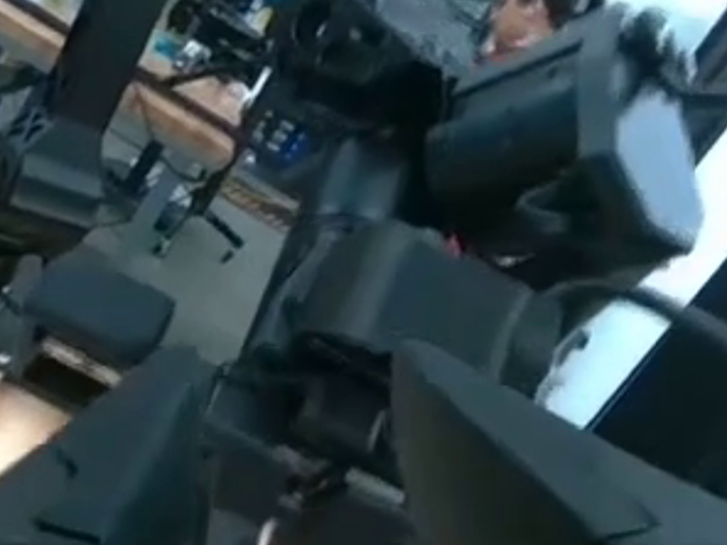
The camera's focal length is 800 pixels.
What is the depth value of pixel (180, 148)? 177.8 centimeters
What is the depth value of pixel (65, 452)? 6.9 centimeters
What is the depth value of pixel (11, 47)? 167.2 centimeters
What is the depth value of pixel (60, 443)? 7.1 centimeters
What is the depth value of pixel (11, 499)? 6.0 centimeters
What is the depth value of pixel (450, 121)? 25.5 centimeters
